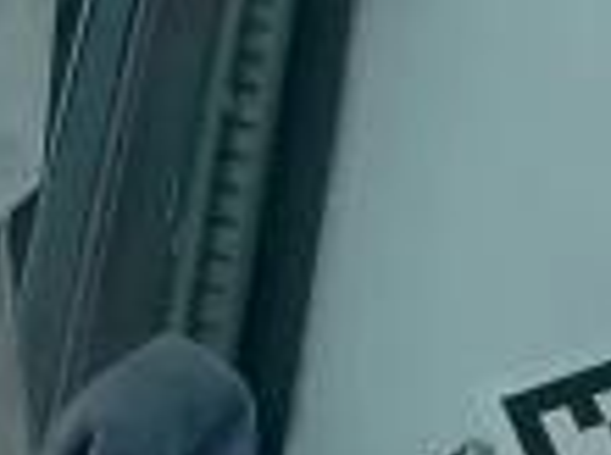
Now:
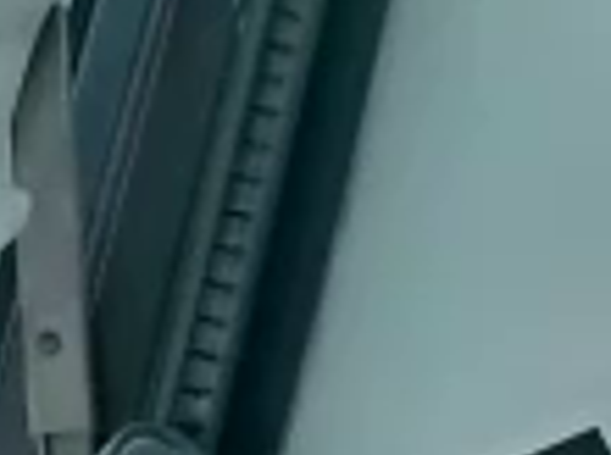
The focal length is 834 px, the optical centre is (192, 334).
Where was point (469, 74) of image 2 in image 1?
[414, 255]
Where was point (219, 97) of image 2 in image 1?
[163, 305]
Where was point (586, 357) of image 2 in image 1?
out of view
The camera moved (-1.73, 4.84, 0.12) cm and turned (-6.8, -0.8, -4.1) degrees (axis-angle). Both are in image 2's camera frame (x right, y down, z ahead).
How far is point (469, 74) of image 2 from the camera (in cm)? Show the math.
Same point in image 1: (414, 255)
Lens distortion: too large to triangulate
Depth by eye ≈ 37.8 cm
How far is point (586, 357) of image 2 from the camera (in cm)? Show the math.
Same point in image 1: out of view, so can't triangulate
Depth by eye ≈ 35.7 cm
